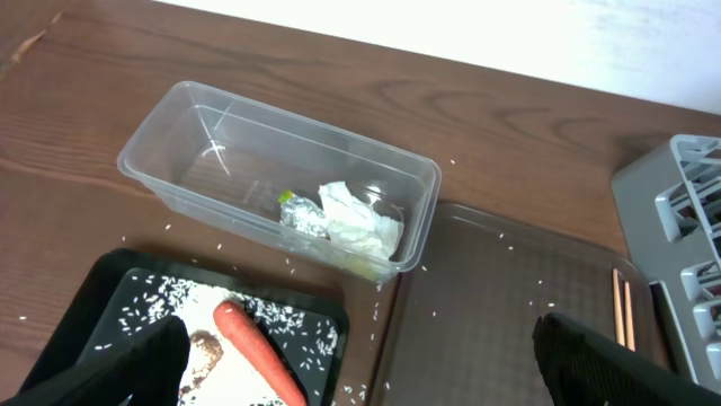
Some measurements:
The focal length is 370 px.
For the black tray seen at (88,328), what's the left/right correction for the gripper? Tell me briefly.
=> Probably 283 millimetres to the left.
how far till the fingertips are even with the black tray seen at (88,328)
Tell me briefly.
=> Looks like 206 millimetres.
